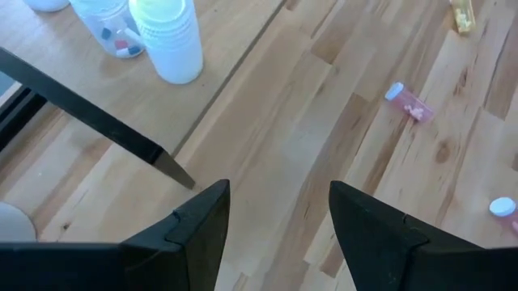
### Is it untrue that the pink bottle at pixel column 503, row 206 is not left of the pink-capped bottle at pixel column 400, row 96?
no

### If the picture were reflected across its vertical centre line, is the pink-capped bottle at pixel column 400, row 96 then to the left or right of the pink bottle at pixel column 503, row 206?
right

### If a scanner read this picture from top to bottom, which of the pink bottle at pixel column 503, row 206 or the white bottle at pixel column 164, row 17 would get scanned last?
the pink bottle

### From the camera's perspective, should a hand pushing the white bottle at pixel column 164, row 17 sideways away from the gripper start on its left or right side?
right

